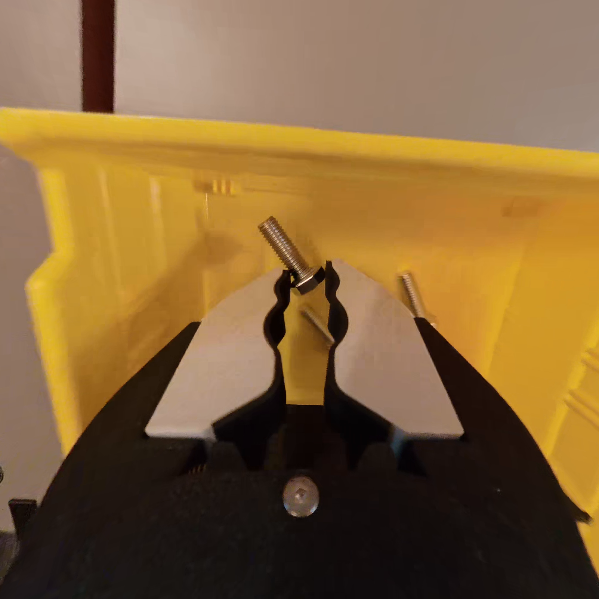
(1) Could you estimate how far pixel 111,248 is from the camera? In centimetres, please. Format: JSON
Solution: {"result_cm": 10}
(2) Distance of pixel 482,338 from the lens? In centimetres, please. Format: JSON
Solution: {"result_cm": 19}
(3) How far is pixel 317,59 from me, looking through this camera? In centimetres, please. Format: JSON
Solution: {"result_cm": 14}
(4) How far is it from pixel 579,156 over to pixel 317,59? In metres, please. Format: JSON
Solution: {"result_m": 0.13}
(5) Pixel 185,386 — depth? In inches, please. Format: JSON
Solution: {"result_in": 3}
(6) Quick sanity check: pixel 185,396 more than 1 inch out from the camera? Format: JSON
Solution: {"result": true}
